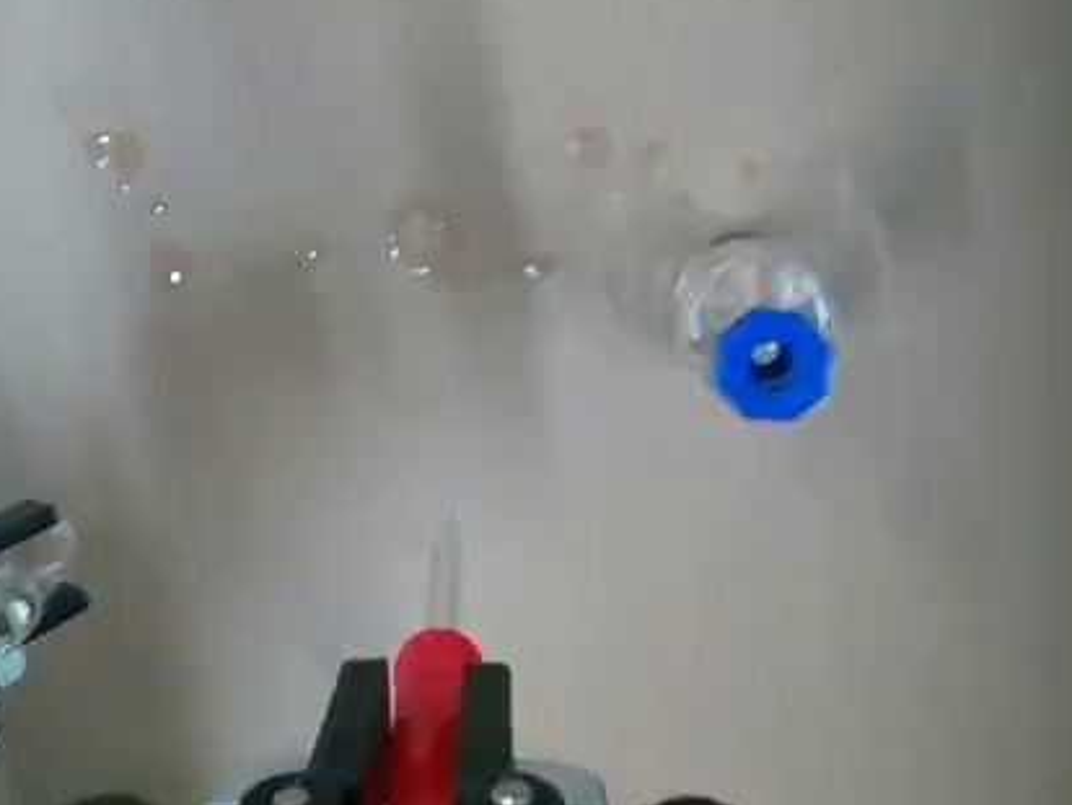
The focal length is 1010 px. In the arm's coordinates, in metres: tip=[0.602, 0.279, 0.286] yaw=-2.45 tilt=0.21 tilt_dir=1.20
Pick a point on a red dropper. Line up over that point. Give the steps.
Red dropper: pixel (428, 697)
Where the gripper would land: (589, 345)
Gap right in the image: about 0.002 m
Gap up in the image: about 0.007 m (as if seen from straight overhead; perspective puts the point's pixel below the landing spot)
Image right, in the arm's axes = (cos(yaw), sin(yaw)) = (cos(-2.45), sin(-2.45)) = (-0.770, -0.638)
Image up, in the arm's axes = (-sin(yaw), cos(yaw)) = (0.638, -0.770)
Move = gap right * image right + gap up * image up = 0.002 * (-0.770, -0.638) + 0.007 * (0.638, -0.770) = (0.003, -0.007) m
Goal = tip + move = (0.602, 0.279) + (0.003, -0.007) = (0.605, 0.272) m
Length of the move = sqrt(0.003^2 + (-0.007)^2) = 0.008 m
Lined up to begin with (within 0.02 m)? 0.008 < 0.02, so yes
